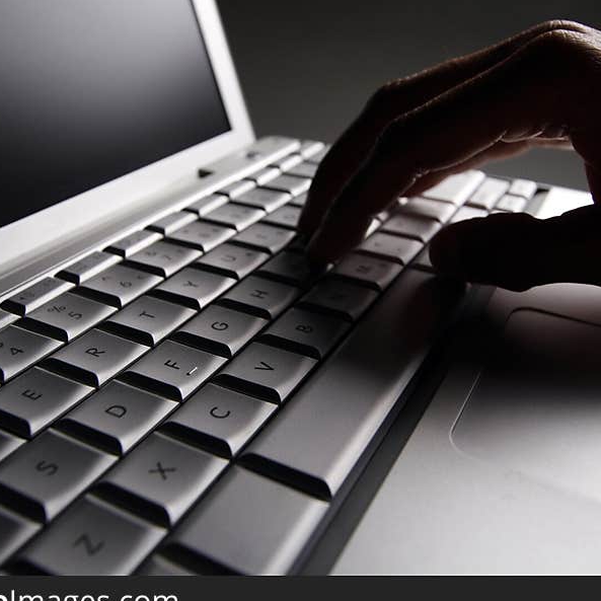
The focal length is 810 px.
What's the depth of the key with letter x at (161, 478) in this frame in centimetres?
11.3 centimeters
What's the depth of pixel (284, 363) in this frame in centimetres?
13.7 centimeters
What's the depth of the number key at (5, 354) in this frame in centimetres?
13.4 centimeters
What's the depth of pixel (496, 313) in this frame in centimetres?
15.9 centimeters
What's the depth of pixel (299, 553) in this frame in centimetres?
10.7 centimeters
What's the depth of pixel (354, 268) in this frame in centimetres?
16.9 centimeters
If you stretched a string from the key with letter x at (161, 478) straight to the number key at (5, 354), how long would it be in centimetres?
4.0 centimeters
